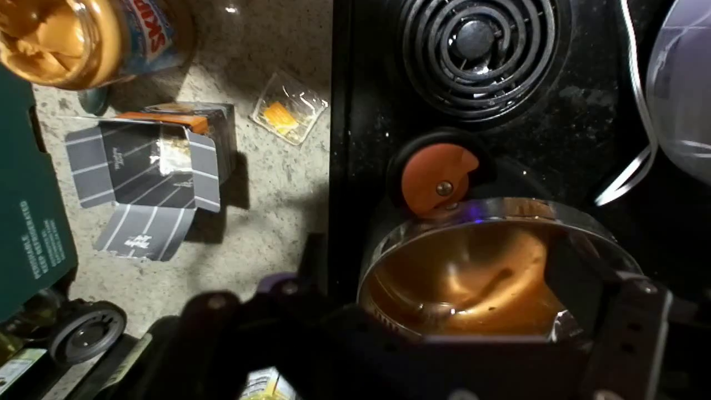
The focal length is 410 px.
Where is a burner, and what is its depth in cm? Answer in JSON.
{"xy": [474, 39], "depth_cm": 40.4}
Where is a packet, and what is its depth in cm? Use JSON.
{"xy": [286, 114], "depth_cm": 49.2}
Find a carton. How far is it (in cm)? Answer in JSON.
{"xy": [153, 160], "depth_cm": 47.8}
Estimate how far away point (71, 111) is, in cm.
51.6
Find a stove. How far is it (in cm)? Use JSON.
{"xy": [366, 100], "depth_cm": 44.2}
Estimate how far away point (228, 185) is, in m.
0.54
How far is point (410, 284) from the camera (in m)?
0.37
